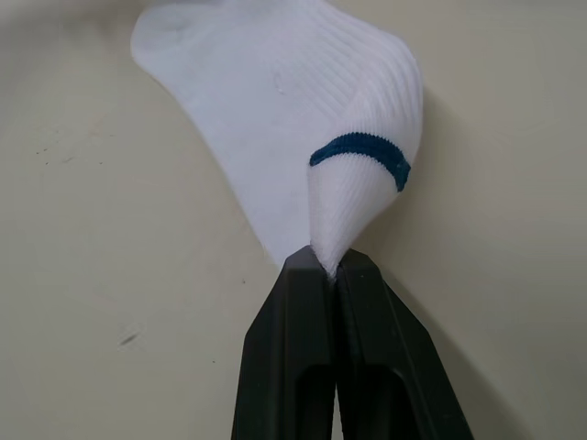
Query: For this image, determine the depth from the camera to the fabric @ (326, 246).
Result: approx. 8.2 centimetres
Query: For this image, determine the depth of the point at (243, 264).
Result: approx. 12.4 centimetres
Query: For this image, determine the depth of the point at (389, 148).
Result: approx. 9.1 centimetres
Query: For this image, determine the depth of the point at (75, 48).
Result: approx. 22.2 centimetres
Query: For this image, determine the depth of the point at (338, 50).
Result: approx. 13.9 centimetres
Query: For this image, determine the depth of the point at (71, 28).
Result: approx. 23.3 centimetres
